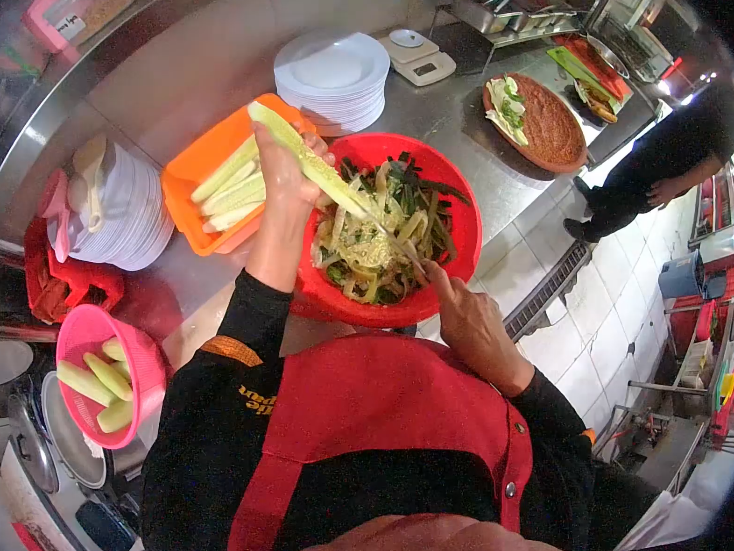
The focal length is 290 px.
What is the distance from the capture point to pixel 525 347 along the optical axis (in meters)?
1.36

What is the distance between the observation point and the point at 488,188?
1.898 feet

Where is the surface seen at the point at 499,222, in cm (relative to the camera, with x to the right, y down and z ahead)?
(28.6, -11.4, 56.6)

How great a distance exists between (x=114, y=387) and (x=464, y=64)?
3.785 ft

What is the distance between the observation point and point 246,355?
0.30 m

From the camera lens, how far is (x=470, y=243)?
42.8 centimetres

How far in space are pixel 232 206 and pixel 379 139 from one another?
309mm

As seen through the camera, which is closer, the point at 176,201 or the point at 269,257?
the point at 269,257

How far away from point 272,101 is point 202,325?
0.46 metres

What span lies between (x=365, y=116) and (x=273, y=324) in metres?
0.46

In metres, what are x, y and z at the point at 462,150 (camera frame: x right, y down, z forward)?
(0.225, -0.285, 0.595)

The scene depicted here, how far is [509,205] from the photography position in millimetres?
574

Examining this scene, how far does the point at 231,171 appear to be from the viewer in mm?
515

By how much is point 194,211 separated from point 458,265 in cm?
50.1

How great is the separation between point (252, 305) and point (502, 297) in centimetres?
140.1

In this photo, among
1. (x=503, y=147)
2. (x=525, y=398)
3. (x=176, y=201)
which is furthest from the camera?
(x=503, y=147)

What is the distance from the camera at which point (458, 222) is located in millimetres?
460

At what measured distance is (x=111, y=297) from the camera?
45.6 cm

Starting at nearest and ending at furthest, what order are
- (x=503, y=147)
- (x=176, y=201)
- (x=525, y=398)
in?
(x=525, y=398) < (x=176, y=201) < (x=503, y=147)

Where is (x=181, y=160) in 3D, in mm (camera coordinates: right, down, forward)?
(-363, -232, 451)

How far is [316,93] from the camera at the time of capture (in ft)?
1.52
